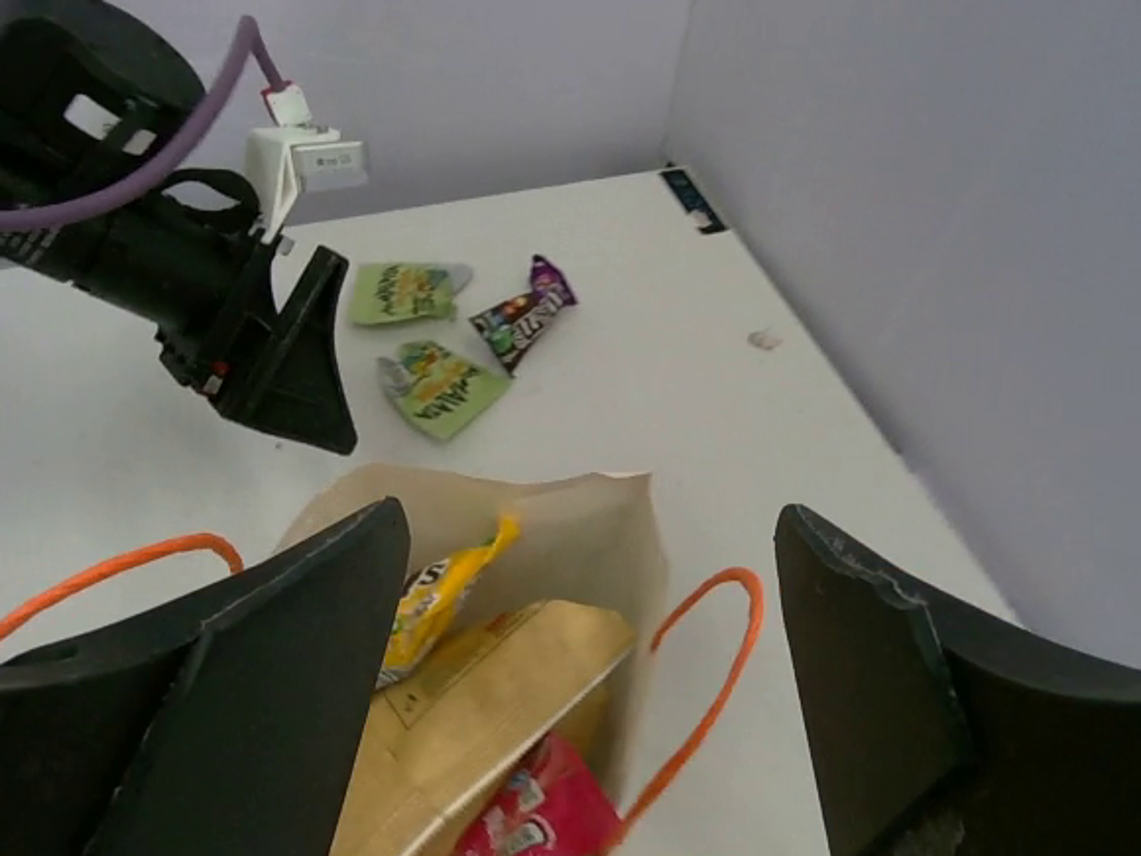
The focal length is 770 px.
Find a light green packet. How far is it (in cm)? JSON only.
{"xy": [406, 294], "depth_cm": 69.0}
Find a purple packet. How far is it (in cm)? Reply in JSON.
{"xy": [524, 313], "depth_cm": 67.1}
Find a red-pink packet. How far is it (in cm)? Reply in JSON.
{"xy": [520, 829], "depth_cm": 24.6}
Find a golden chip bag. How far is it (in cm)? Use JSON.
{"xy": [484, 711], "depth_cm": 28.8}
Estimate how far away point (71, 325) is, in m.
0.632
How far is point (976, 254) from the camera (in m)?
0.573
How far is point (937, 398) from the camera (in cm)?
64.8
